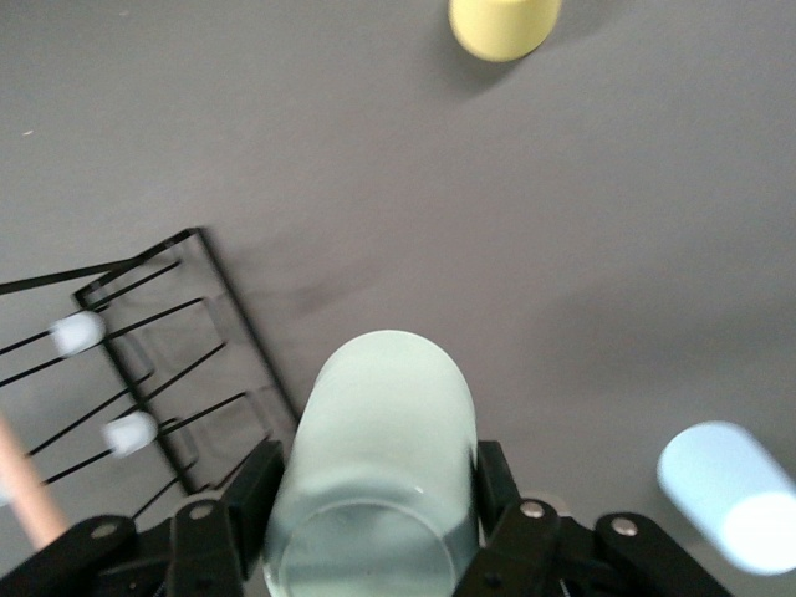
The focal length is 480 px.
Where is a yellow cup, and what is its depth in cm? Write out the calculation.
Pixel: (495, 30)
Edges: (453, 31), (551, 31)
Apparent size = 551 - 453 = 98 px
Physical size ≈ 6.7 cm
Depth = focal length * physical size / apparent size = 480 * 6.7 / 98 = 32.8 cm
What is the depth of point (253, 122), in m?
0.374
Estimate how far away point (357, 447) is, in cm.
12.8
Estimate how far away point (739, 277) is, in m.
0.355
